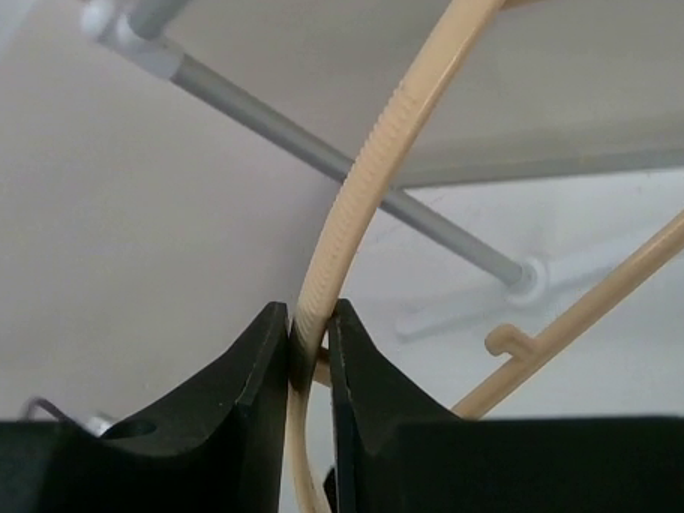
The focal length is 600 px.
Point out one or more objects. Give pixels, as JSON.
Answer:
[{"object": "hanger", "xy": [374, 171]}]

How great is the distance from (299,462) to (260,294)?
33.24 inches

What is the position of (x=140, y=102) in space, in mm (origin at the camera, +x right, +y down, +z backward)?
(-299, -228, -847)

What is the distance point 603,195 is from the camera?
0.620 m

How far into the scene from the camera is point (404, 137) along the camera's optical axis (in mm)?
117

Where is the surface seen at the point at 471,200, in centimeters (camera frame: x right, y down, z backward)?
(17.0, -7.5, -77.1)

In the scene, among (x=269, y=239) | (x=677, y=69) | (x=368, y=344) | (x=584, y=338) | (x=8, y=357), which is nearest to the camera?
(x=368, y=344)

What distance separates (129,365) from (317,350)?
81.2 centimetres

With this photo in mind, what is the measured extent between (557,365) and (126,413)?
619 mm

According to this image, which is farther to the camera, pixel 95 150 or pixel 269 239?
pixel 269 239

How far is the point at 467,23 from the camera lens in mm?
111

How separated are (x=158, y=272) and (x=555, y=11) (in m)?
0.654

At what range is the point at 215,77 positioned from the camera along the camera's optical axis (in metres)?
0.380

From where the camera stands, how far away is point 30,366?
2.578ft

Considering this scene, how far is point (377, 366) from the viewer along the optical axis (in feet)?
0.317

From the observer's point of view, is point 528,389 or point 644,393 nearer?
point 644,393

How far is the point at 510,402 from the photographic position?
591mm

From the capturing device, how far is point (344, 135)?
2.872 ft
